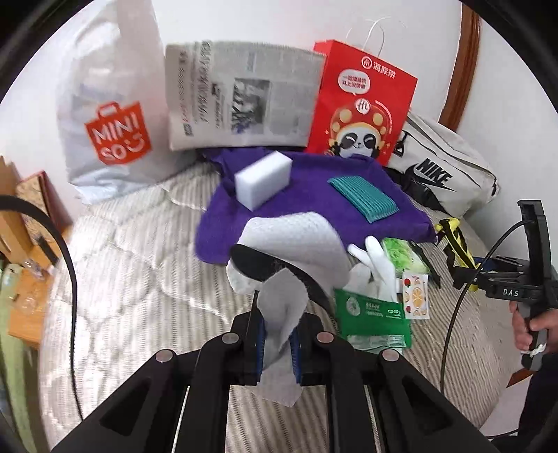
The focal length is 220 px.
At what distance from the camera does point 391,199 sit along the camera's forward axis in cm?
36.8

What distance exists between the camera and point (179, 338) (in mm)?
171

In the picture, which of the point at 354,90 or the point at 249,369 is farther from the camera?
the point at 354,90

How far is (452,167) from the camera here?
14.36 inches

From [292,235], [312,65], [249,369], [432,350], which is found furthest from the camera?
[312,65]

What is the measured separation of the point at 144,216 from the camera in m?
0.269

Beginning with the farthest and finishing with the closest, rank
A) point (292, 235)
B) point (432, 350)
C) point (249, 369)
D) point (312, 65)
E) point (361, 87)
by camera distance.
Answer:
point (361, 87), point (312, 65), point (432, 350), point (292, 235), point (249, 369)

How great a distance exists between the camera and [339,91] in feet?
1.055

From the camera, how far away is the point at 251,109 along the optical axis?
1.033 ft

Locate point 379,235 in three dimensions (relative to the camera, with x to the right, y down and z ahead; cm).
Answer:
(14.4, -0.8, 27.0)

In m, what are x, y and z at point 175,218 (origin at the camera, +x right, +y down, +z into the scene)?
(-0.139, -0.032, 0.274)

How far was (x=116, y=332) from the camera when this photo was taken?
157 millimetres

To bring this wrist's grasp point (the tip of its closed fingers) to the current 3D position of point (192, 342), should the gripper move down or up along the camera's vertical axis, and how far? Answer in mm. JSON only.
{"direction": "down", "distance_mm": 58}

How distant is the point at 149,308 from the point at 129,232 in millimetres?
124

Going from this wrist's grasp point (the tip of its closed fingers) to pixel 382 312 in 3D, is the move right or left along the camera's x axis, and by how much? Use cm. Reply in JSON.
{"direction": "right", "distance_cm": 10.6}

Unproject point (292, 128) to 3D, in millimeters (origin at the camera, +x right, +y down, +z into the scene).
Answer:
(33, -213, 361)

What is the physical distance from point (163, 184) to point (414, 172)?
0.545m

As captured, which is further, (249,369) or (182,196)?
(182,196)

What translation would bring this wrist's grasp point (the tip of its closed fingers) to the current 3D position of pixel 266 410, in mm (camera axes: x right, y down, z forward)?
(-7, 107, 8)

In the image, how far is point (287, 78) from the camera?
290 millimetres

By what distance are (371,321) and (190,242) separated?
220mm

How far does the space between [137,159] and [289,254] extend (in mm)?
280

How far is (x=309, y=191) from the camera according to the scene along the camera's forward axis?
34.9 cm

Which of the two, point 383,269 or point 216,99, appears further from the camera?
point 216,99

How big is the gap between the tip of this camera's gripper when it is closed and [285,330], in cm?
3.6

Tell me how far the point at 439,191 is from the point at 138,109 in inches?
24.36

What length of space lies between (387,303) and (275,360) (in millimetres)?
158
